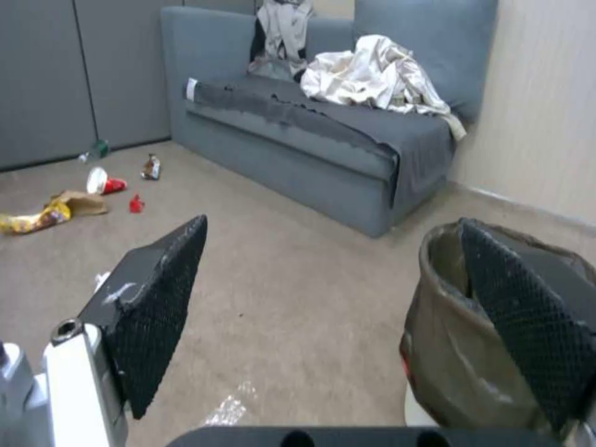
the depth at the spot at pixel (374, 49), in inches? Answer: 49 inches
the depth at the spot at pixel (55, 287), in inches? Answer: 29 inches
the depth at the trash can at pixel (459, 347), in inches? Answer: 15 inches
